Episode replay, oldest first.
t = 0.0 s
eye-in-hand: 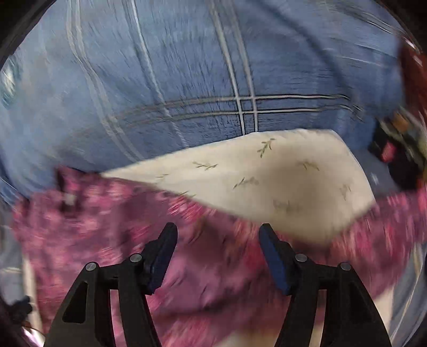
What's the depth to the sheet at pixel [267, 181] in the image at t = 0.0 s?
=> 0.16 m
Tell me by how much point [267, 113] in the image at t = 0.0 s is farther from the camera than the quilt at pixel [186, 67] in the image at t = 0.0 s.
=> 0.04 m
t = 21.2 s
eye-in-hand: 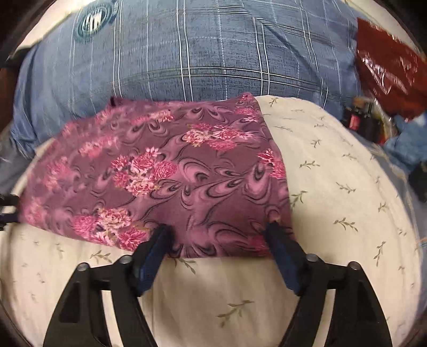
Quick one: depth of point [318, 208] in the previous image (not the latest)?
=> 0.13 m
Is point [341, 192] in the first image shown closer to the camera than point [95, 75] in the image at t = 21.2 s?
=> yes
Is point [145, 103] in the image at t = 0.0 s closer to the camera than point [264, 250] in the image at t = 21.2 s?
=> no
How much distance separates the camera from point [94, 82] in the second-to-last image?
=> 0.11 m
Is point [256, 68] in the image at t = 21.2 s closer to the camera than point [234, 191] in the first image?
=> no
